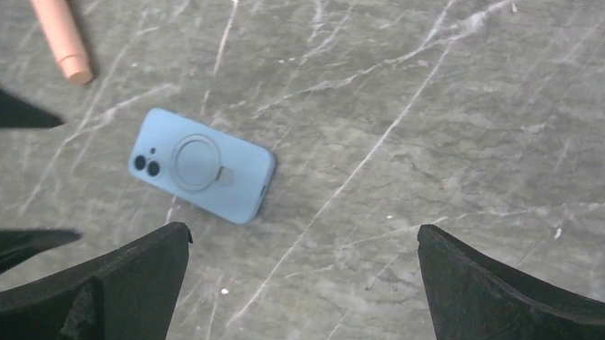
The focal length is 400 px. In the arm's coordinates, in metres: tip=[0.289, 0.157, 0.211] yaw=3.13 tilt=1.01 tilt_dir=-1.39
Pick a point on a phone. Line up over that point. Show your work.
Phone: pixel (200, 164)
Going straight down, the gripper lands at: (381, 227)
Gap right in the picture ≈ -0.171 m
Gap up in the picture ≈ 0.061 m
Picture right, in the arm's axes = (cos(yaw), sin(yaw)) = (cos(3.13), sin(3.13)) = (-1.000, 0.012)
Picture up, in the arm's axes = (-sin(yaw), cos(yaw)) = (-0.012, -1.000)
Move = gap right × picture right + gap up × picture up = -0.171 × (-1.000, 0.012) + 0.061 × (-0.012, -1.000) = (0.170, -0.063) m
New position = tip + move = (0.289, 0.157) + (0.170, -0.063) = (0.459, 0.094) m
Distance to move = √(0.170² + (-0.063)²) = 0.181 m
Lined up to begin with (within 0.02 m)? 0.181 ≥ 0.02, so no
